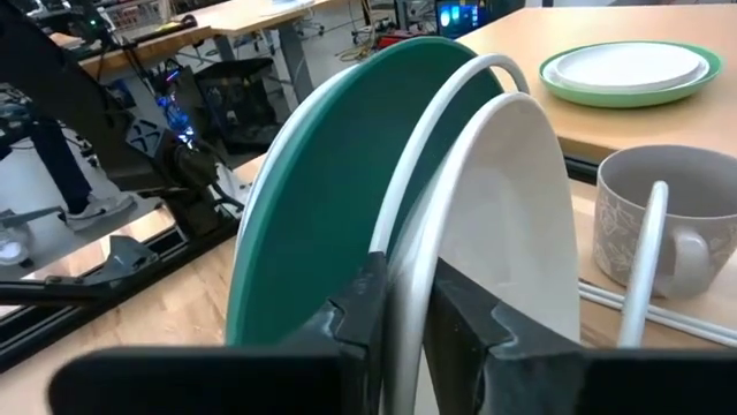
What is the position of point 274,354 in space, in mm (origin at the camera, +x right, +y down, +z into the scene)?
(-8, 13, 34)

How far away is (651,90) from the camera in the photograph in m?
0.53

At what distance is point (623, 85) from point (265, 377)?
66.4cm

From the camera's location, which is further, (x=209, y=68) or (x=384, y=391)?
(x=209, y=68)

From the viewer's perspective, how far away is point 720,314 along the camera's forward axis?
288mm

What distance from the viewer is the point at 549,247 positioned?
204 millimetres

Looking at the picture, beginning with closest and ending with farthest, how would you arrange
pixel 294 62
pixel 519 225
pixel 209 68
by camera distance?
pixel 519 225, pixel 294 62, pixel 209 68

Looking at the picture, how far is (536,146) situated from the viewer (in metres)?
0.19

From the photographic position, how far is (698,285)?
28.5cm

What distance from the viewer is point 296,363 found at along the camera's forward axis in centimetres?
3.4

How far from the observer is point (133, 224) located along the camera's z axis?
61.7cm

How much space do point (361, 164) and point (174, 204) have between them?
415 millimetres

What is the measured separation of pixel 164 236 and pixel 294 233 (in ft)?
1.63

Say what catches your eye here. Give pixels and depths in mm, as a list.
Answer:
- teal plate (334, 183): 129 mm

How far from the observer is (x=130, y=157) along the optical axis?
398 millimetres

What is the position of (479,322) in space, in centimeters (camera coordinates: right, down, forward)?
(1.9, 2.0, 6.4)

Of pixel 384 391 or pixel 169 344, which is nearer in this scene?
pixel 384 391

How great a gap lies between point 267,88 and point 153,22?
0.94 metres
